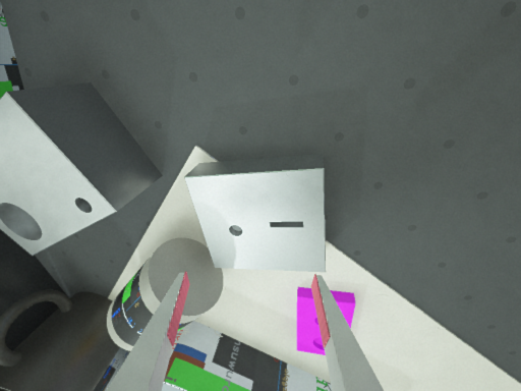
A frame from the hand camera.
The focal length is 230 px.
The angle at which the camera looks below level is 58 degrees.
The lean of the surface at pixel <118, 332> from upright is 68 degrees.
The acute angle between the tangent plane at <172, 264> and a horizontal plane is 90 degrees.
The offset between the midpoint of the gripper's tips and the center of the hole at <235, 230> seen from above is 0.017 metres.
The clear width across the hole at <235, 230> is 0.009 metres.
